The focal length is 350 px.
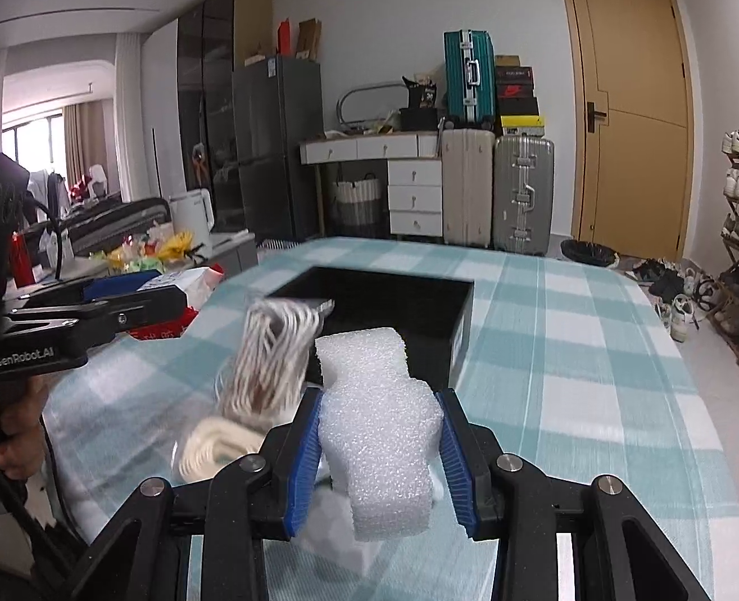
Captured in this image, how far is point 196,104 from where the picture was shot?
8.327 feet

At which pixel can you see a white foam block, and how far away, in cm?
[377, 431], 10.1 cm

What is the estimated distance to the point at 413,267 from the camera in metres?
0.558

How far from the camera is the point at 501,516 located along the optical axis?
0.198 feet

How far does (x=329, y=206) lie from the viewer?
2.444 meters

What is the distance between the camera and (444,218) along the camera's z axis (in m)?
1.993

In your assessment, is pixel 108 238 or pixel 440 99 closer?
pixel 108 238

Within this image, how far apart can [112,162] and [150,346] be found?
422.2 centimetres

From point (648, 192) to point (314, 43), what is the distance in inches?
104.09

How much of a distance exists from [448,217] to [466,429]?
200.8 cm

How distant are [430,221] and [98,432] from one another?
2.013m

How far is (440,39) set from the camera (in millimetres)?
1808

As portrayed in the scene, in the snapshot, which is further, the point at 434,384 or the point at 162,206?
the point at 162,206

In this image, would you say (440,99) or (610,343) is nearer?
(610,343)

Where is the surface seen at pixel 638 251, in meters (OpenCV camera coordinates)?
(1.848, -0.364, 1.828)

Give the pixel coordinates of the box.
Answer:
(380, 299)

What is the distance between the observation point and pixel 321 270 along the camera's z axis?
1.199 ft

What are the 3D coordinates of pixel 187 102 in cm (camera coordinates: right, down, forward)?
(-173.0, -189.5, 255.3)

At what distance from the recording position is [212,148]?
2.743 meters
